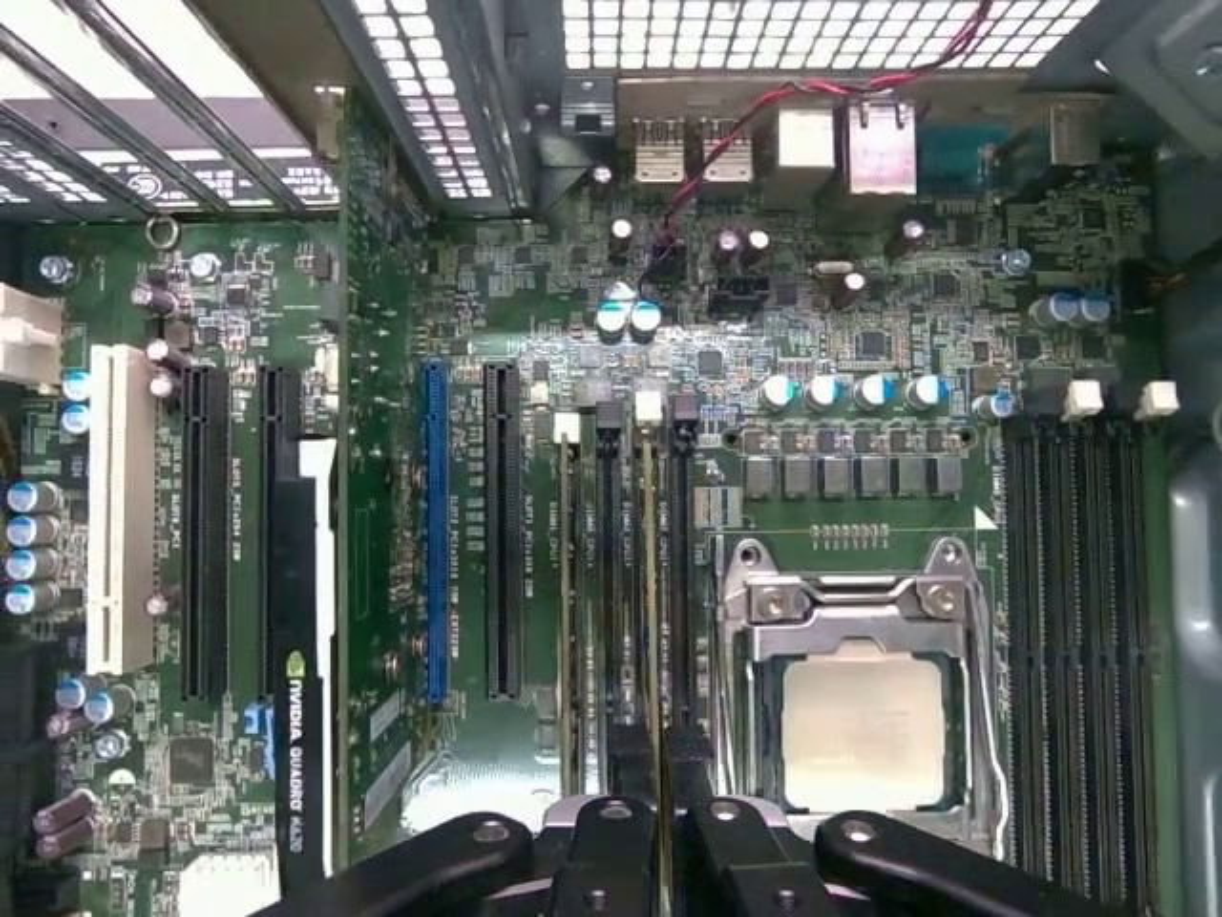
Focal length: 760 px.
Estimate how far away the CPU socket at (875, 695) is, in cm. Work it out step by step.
Physical size ≈ 7.6 cm
Opposite edges: (716, 697), (993, 695)
Size in pixels = √((993 − 716)² + (697 − 695)²) = 277 px
Depth = focal length × physical size ÷ size in pixels = 760 × 7.6 ÷ 277 = 20.9 cm
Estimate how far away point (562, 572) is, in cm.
20.4
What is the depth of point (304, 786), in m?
0.14
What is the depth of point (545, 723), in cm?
20.7
